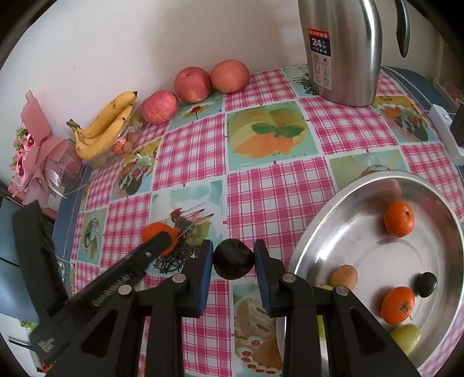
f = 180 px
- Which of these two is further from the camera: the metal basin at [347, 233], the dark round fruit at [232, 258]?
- The metal basin is farther.
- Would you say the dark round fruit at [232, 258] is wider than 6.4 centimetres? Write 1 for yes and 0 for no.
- 0
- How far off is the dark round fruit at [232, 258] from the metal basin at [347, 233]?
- I get 11.6 centimetres.
